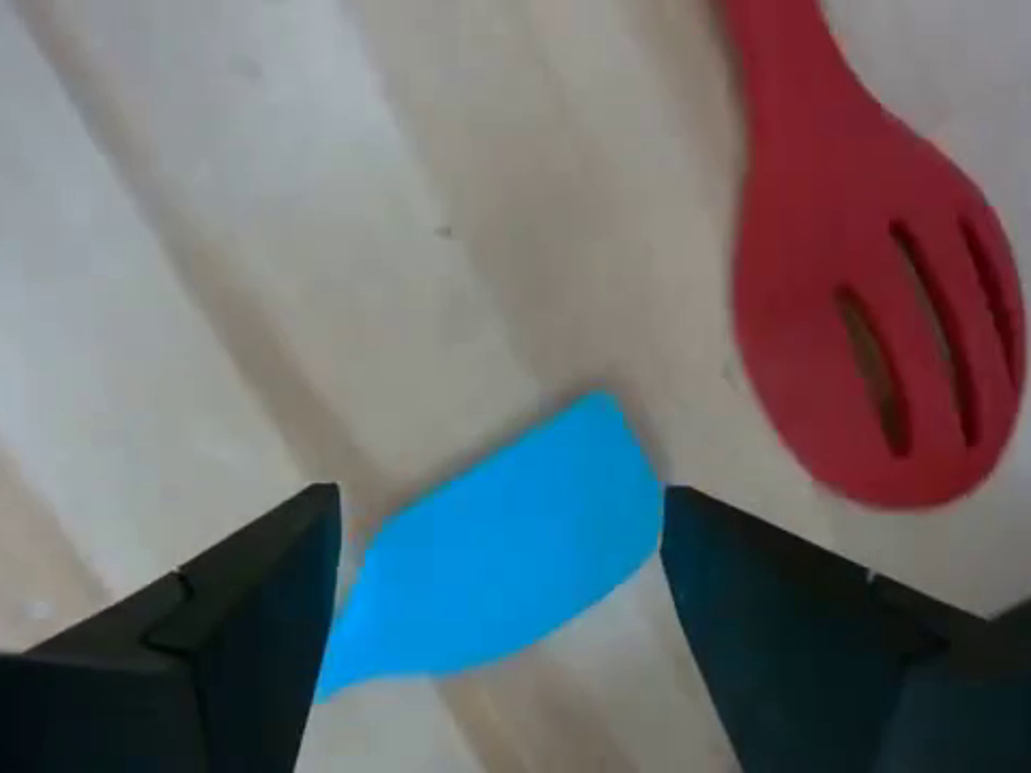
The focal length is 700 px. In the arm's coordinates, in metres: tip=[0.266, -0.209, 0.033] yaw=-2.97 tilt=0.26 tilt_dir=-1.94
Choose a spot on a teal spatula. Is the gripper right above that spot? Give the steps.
Teal spatula: pixel (523, 540)
Going straight down, the gripper lands at: (480, 481)
Gap right in the picture ≈ 0.008 m
Gap up in the picture ≈ -0.012 m
Picture right, in the arm's axes = (cos(yaw), sin(yaw)) = (cos(-2.97), sin(-2.97)) = (-0.985, -0.171)
Picture up, in the arm's axes = (-sin(yaw), cos(yaw)) = (0.171, -0.985)
Move = gap right * picture right + gap up * picture up = 0.008 * (-0.985, -0.171) + (-0.012) * (0.171, -0.985) = (-0.010, 0.010) m
Target = tip + move = (0.266, -0.209) + (-0.010, 0.010) = (0.256, -0.199) m
Length of the move = sqrt((-0.010)^2 + 0.010^2) = 0.014 m
Lined up (within 0.02 m)? 0.014 < 0.02, so yes
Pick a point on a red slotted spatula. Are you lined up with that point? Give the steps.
Red slotted spatula: pixel (879, 318)
Going straight down, the gripper lands at: (480, 481)
Gap right in the picture ≈ 0.071 m
Gap up in the picture ≈ 0.030 m
Picture right, in the arm's axes = (cos(yaw), sin(yaw)) = (cos(-2.97), sin(-2.97)) = (-0.985, -0.171)
Picture up, in the arm's axes = (-sin(yaw), cos(yaw)) = (0.171, -0.985)
Move = gap right * picture right + gap up * picture up = 0.071 * (-0.985, -0.171) + 0.030 * (0.171, -0.985) = (-0.065, -0.042) m
Target = tip + move = (0.266, -0.209) + (-0.065, -0.042) = (0.201, -0.251) m
Length of the move = sqrt((-0.065)^2 + (-0.042)^2) = 0.077 m
Lined up (within 0.02 m)? 0.077 >= 0.02, so no
